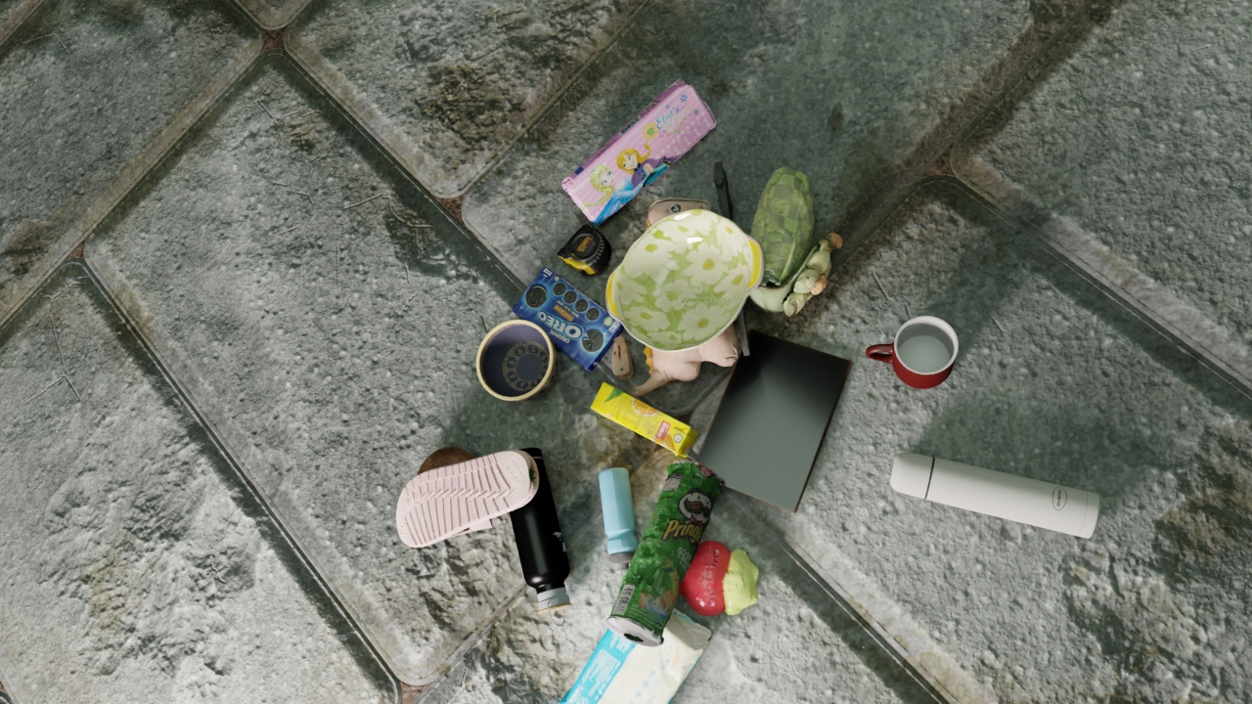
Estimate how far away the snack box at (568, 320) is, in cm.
126.4
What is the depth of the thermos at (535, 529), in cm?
118.0
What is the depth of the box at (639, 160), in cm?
129.0
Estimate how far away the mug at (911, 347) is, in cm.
110.2
